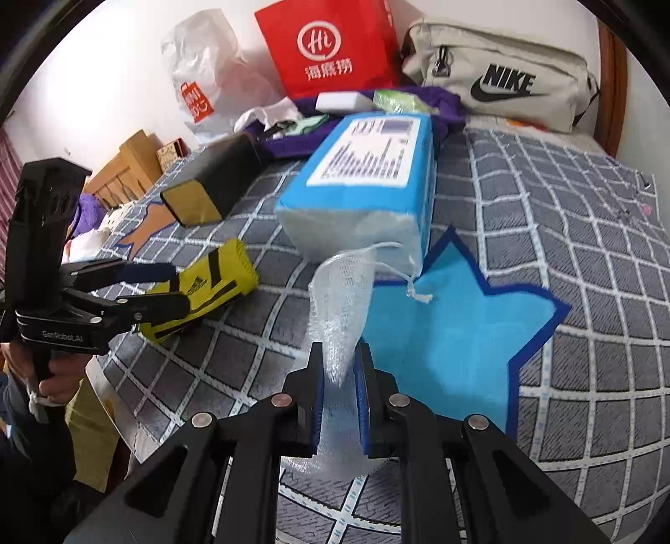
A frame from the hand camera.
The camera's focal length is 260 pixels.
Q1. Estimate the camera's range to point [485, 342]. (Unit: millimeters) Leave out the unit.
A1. 121

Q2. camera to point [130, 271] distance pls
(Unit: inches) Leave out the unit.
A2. 6.8

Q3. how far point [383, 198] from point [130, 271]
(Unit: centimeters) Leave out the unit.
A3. 21.6

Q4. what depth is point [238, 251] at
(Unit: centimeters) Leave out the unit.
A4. 18.3

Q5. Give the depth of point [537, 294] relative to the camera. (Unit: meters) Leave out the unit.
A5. 0.120

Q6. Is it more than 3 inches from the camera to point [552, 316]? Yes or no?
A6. yes

